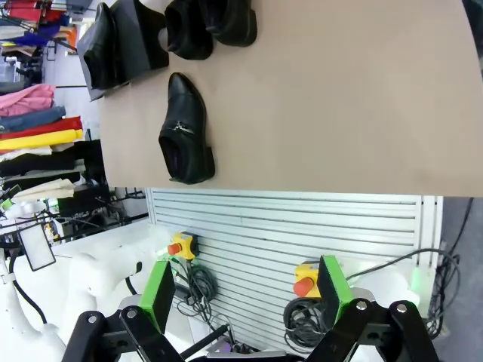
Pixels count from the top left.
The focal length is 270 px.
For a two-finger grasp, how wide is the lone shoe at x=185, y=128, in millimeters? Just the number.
105
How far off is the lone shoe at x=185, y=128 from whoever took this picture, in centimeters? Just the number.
57.6
